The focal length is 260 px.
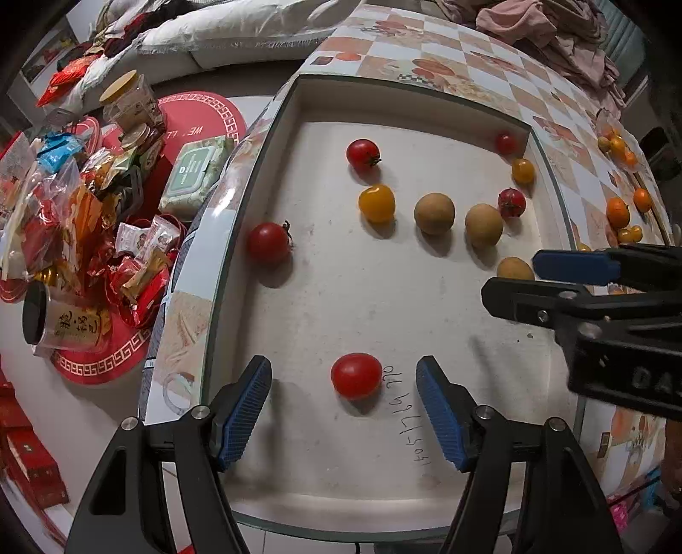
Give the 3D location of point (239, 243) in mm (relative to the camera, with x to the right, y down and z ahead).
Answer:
(-52, -24, 124)

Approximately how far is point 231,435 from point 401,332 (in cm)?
9.9

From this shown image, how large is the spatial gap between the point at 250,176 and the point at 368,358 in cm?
11.0

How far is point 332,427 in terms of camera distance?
124 millimetres

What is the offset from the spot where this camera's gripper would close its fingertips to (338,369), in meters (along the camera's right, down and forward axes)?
(-0.002, 0.001, -0.014)

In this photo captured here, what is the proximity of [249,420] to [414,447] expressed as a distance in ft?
0.29

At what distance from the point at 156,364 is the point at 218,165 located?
0.32 metres

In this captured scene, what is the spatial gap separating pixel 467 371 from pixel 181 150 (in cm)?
49.6

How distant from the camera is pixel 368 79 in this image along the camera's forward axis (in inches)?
6.09

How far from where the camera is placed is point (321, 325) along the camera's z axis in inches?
5.42

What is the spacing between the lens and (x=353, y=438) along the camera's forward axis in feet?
0.40

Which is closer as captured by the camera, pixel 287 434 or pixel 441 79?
pixel 287 434

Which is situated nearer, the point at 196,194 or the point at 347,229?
the point at 347,229

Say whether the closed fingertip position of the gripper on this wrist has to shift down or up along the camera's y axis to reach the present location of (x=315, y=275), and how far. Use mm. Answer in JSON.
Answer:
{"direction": "up", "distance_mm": 44}

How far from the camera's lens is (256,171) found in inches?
5.10

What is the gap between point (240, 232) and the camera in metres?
0.12

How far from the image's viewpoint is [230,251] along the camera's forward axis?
116 mm

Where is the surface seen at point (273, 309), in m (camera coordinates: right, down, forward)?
(-0.038, 0.010, 0.140)

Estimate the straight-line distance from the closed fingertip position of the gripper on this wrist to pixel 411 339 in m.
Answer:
0.04

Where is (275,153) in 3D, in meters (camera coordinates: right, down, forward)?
(-0.045, -0.092, 0.154)

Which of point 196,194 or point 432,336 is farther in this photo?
point 196,194

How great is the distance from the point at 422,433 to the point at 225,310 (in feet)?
0.39

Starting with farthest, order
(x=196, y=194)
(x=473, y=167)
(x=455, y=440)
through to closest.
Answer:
(x=196, y=194) → (x=473, y=167) → (x=455, y=440)

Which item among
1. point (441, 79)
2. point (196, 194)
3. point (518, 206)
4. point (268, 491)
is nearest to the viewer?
point (268, 491)

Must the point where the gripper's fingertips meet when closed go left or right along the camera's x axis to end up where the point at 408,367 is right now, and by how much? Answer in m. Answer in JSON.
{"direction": "right", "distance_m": 0.035}

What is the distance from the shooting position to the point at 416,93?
0.16m

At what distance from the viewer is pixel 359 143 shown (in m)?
0.15
